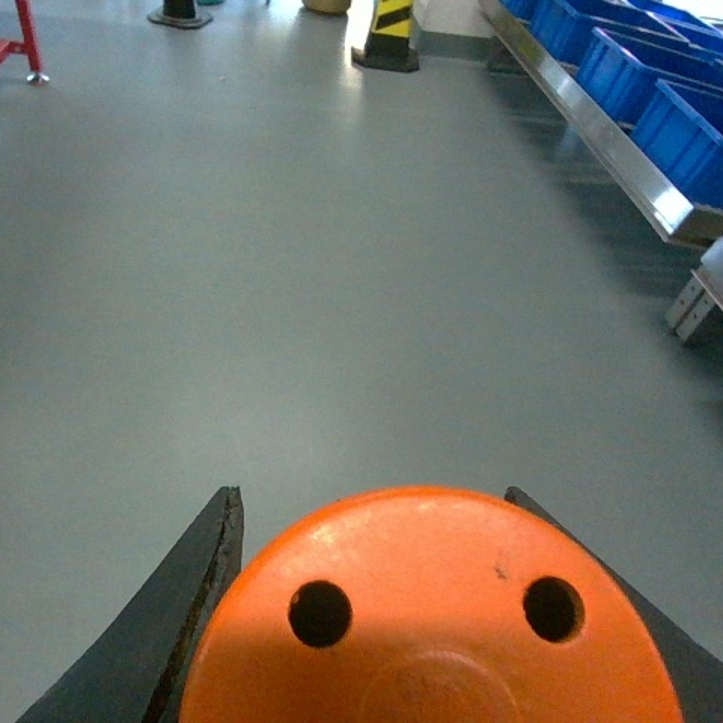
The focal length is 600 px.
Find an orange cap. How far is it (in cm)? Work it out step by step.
Position in the image: (410, 603)
Edge pixels: (220, 604), (630, 604)
Size in pixels = 630 - 220 = 410 px
True size: about 4.3 cm
Depth = focal length * true size / size in pixels = 600 * 4.3 / 410 = 6.3 cm
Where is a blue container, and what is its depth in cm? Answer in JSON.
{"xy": [714, 143], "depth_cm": 148.2}
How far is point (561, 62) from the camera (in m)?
2.196
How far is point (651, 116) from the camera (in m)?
1.719
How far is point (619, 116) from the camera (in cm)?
189.1
